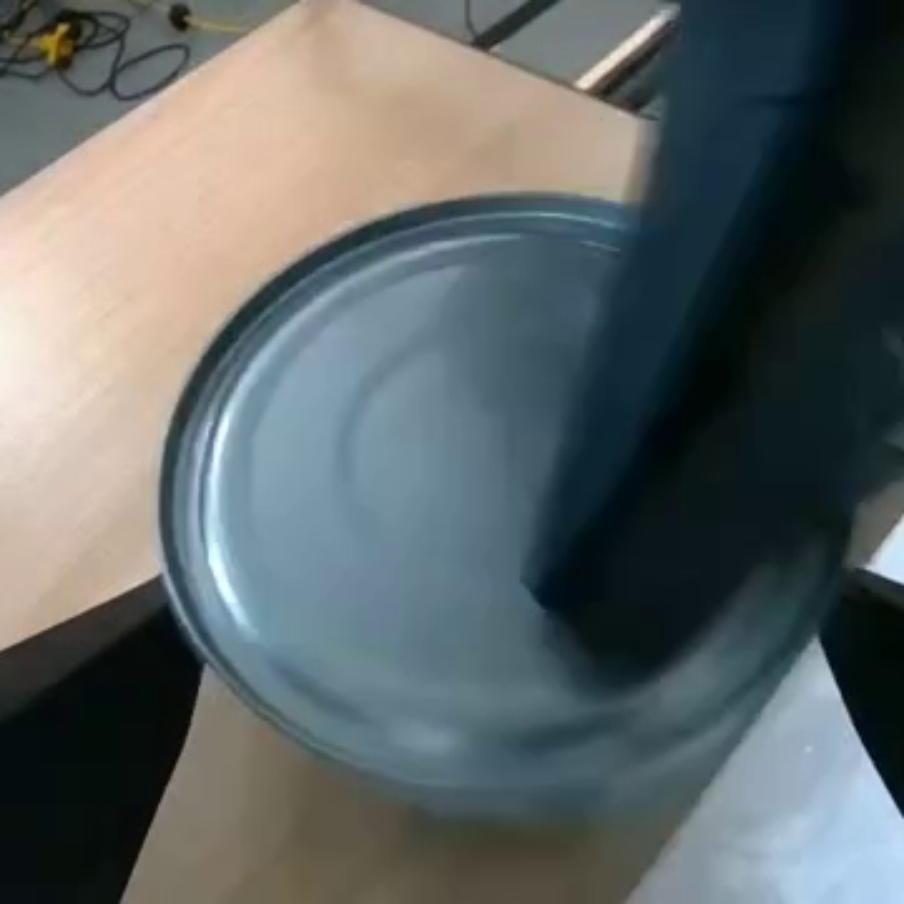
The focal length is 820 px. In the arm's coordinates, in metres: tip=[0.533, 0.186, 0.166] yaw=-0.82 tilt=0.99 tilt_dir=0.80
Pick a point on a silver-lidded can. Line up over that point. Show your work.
Silver-lidded can: at (425, 340)
Spot straight below the gripper: (522, 602)
Offset right in the image ≈ -0.010 m
Offset up in the image ≈ 0.022 m
Image right, in the arm's axes = (cos(yaw), sin(yaw)) = (cos(-0.82), sin(-0.82)) = (0.682, -0.731)
Image up, in the arm's axes = (-sin(yaw), cos(yaw)) = (0.731, 0.682)
Move = offset right × image right + offset up × image up = -0.010 × (0.682, -0.731) + 0.022 × (0.731, 0.682) = (0.009, 0.022) m
Target = tip + move = (0.533, 0.186) + (0.009, 0.022) = (0.542, 0.208) m
Distance to move = √(0.009² + 0.022²) = 0.024 m
Lined up before the move (within 0.02 m)? 0.024 ≥ 0.02, so no
